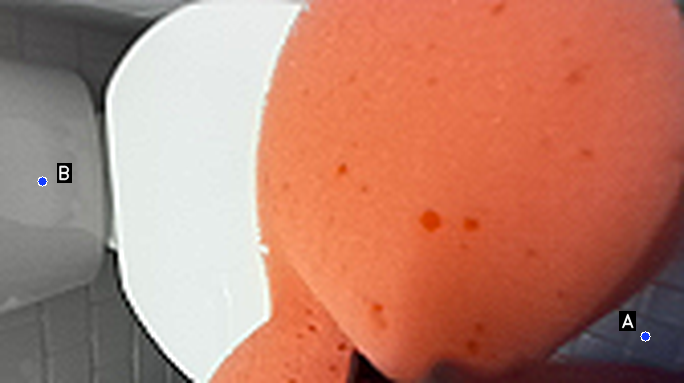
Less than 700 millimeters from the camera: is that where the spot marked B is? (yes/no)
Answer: yes
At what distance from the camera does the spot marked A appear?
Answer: 467 millimeters
